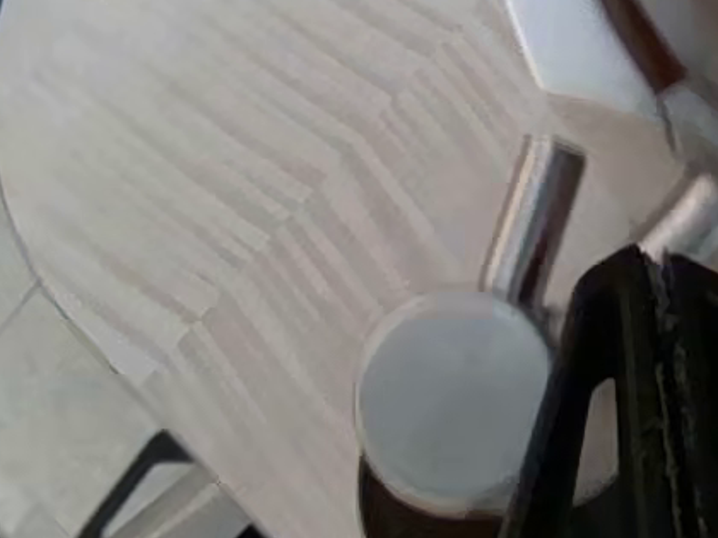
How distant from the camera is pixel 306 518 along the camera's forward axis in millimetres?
403

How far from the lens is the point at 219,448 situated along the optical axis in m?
0.42

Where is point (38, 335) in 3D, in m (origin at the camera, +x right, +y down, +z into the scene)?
(-0.396, 0.087, 1.462)

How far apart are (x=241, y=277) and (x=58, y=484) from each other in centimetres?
106.8

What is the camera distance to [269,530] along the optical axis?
40.7 cm

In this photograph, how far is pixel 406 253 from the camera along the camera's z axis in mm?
409

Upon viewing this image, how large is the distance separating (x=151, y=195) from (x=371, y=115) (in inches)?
3.79

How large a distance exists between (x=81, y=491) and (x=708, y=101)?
1.36 metres

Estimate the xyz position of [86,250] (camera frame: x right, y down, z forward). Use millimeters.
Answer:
(-107, -7, 465)

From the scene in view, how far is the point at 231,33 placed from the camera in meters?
0.46

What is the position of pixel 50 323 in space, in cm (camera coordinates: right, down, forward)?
(-37.9, 7.1, 145.4)

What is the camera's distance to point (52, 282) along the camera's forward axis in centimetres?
47.0

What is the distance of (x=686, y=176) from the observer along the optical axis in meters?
0.14

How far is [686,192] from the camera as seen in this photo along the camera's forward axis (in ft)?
0.44

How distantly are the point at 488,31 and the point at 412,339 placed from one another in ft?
1.01

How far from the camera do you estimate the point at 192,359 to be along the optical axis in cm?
43.5

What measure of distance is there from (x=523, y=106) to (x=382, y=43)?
0.06 metres
